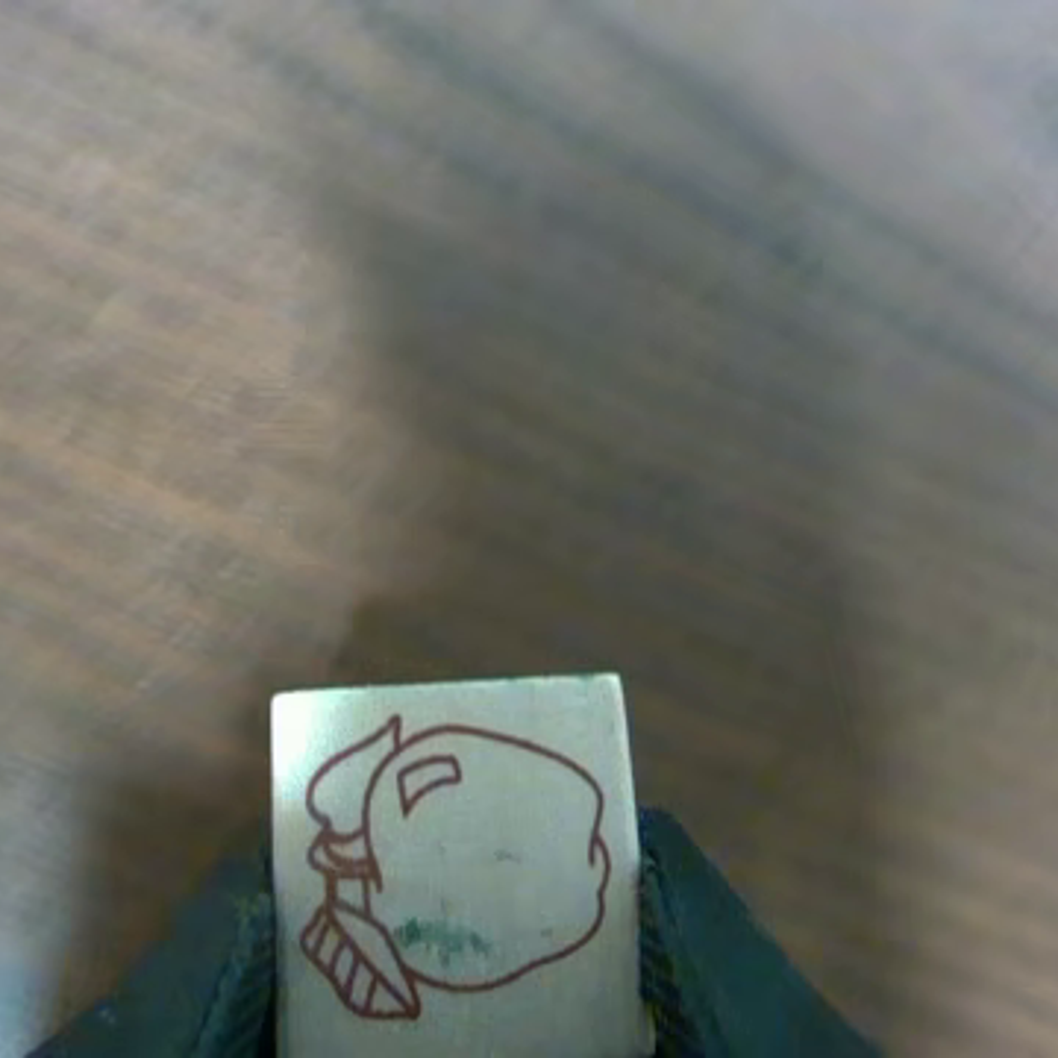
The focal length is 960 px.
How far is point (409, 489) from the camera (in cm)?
11.8
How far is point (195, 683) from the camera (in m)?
0.107
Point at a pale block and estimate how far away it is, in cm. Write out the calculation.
Position in the image: (451, 783)
Opposite edges: (274, 878), (635, 865)
Apparent size = sqrt((635 - 274)^2 + (878 - 865)^2) = 361 px
Actual size: about 3.0 cm
Depth = focal length * actual size / apparent size = 960 * 3.0 / 361 = 8.0 cm
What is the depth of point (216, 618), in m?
0.110
